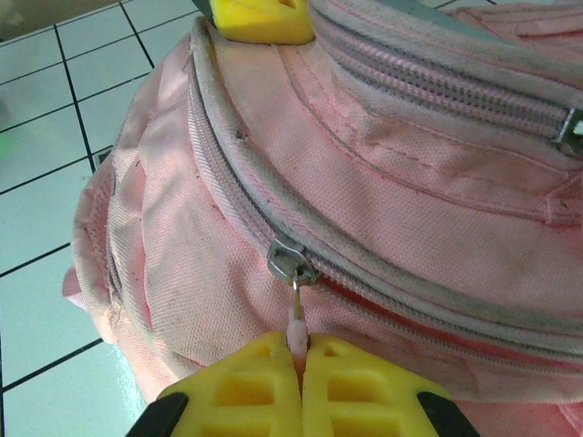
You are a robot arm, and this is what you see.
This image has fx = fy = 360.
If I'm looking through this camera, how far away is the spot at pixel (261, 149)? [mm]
~97 mm
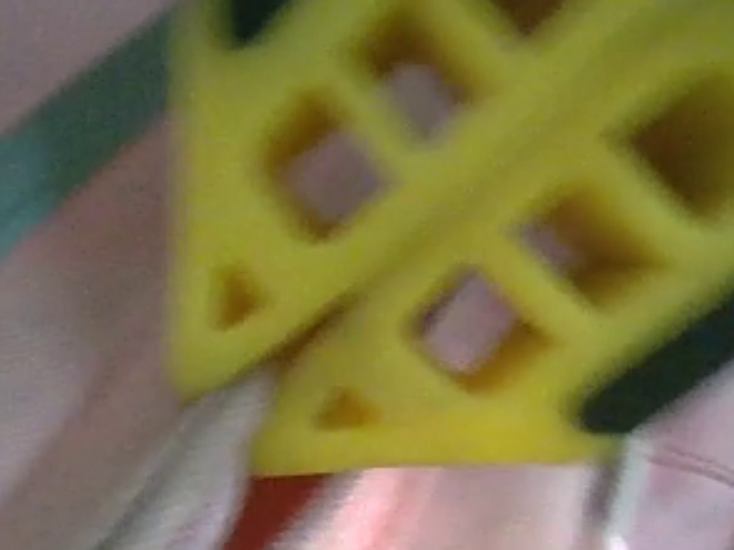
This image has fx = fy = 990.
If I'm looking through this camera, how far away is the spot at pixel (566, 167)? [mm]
~77 mm
